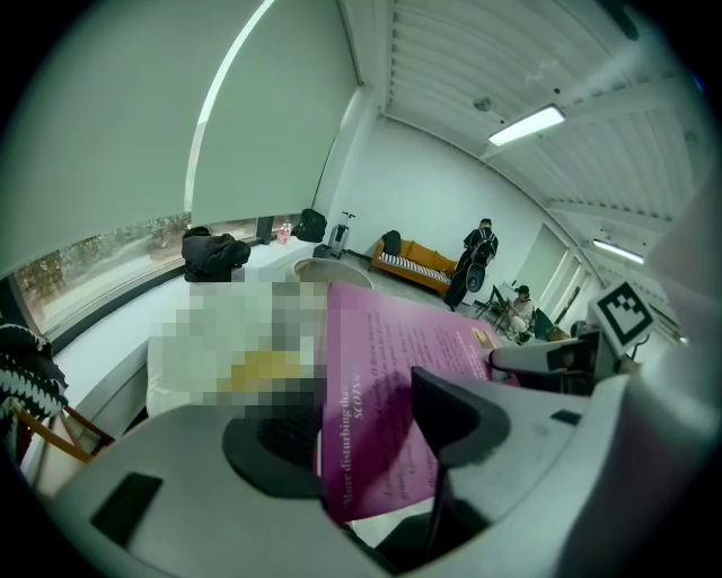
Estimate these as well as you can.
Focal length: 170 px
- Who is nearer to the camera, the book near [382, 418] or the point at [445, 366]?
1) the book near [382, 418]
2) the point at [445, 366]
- 1
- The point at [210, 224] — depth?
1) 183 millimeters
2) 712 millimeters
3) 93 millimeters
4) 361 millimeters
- 2
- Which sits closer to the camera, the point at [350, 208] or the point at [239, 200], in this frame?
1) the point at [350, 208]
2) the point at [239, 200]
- 2
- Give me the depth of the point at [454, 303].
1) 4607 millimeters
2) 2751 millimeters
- 2
